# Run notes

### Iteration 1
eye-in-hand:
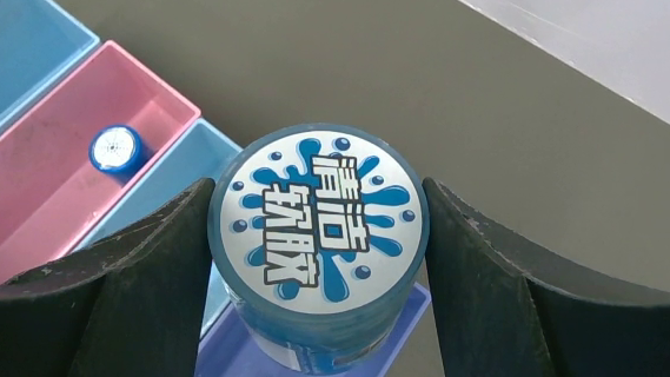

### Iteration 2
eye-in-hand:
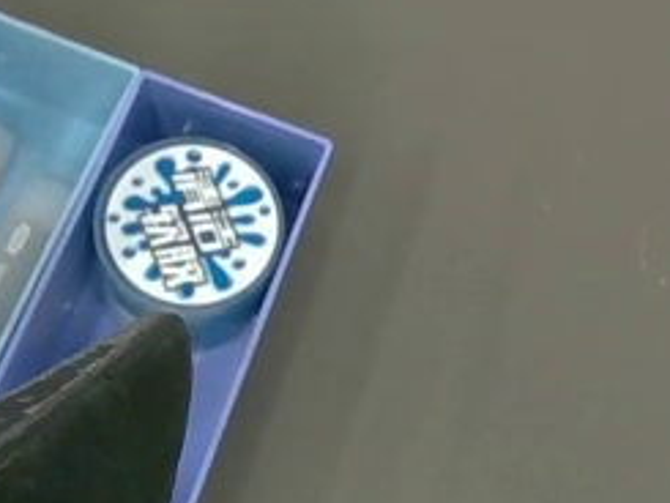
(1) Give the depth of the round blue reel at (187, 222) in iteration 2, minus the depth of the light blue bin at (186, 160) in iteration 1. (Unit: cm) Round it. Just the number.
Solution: 11
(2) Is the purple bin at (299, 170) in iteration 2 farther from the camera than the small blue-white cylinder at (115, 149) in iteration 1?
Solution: yes
